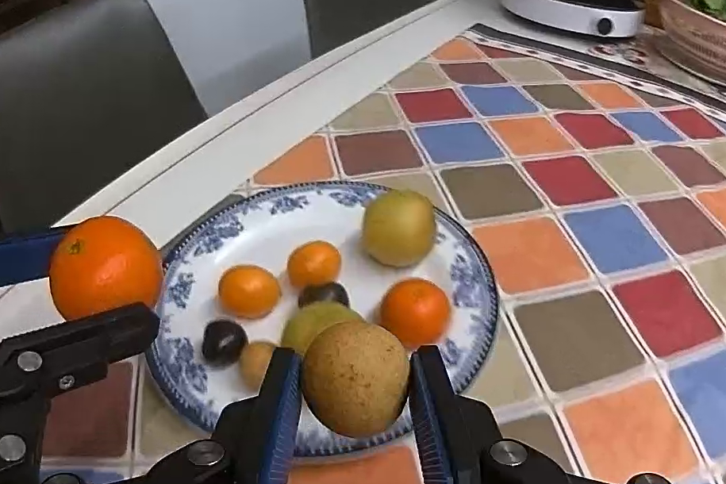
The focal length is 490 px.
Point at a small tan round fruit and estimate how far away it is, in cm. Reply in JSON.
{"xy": [354, 365], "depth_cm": 10.6}
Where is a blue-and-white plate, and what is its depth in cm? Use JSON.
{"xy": [266, 225], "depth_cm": 35.1}
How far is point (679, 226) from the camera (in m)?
0.337
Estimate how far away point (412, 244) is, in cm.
29.4
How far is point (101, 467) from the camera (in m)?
0.218
